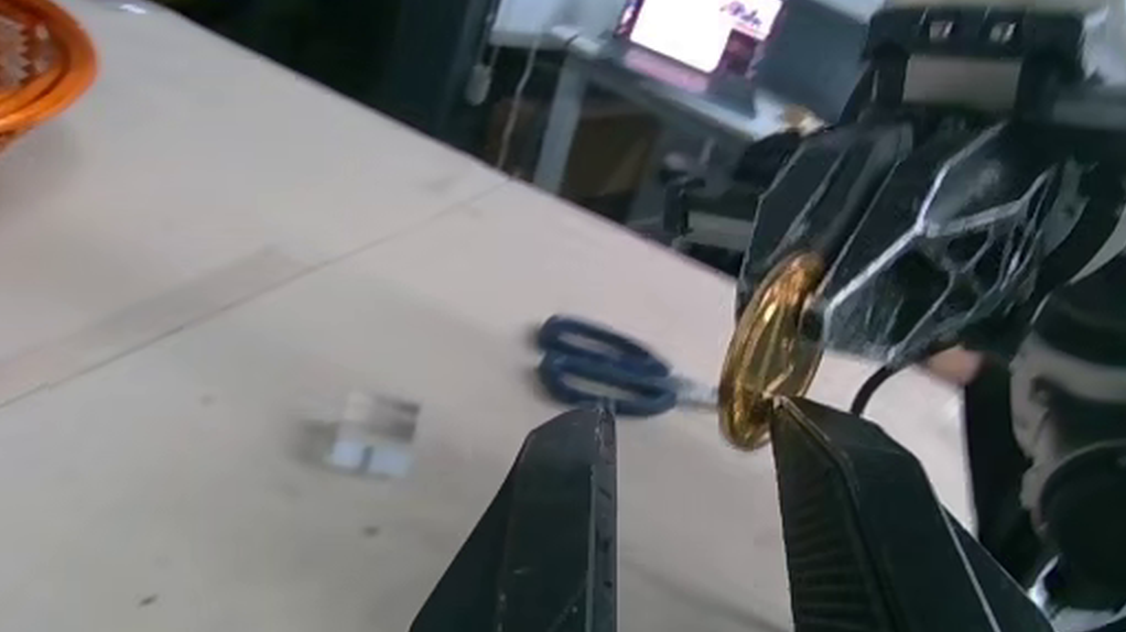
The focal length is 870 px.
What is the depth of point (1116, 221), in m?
0.17
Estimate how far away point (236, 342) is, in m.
0.38
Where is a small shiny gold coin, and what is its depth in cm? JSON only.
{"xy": [772, 364], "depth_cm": 10.3}
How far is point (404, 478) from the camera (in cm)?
33.9
